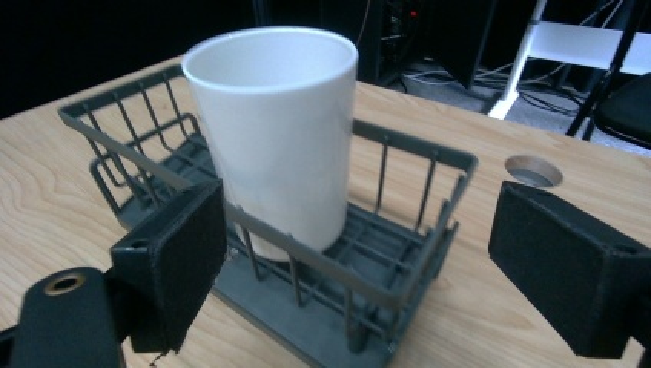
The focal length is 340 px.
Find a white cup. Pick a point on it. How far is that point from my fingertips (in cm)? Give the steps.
Where the fingertips would meet: at (351, 203), depth ≈ 11.2 cm
White cup: at (269, 74), depth ≈ 17.5 cm
Ahead = object depth − fingertip depth = 17.5 − 11.2 = 6.3 cm
Right of the fingertips ≈ -3.8 cm
Down from the fingertips ≈ -6.4 cm
Distance = √(ahead² + right² + down²) = √(6.3² + (-3.8)² + (-6.4)²) = 9.8 cm
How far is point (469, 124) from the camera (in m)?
0.38
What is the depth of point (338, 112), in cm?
13.2
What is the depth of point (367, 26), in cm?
135.9
